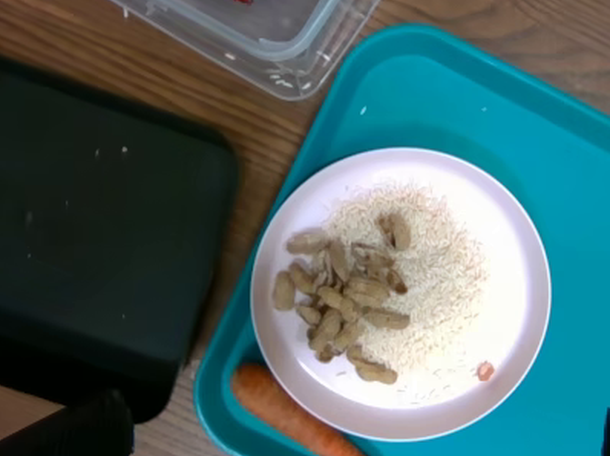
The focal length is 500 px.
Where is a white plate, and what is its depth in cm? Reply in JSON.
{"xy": [353, 403], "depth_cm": 33.2}
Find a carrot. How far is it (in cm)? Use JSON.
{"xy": [261, 394], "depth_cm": 31.2}
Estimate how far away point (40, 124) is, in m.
0.31
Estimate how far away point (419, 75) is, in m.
0.31
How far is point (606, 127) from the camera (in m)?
0.31
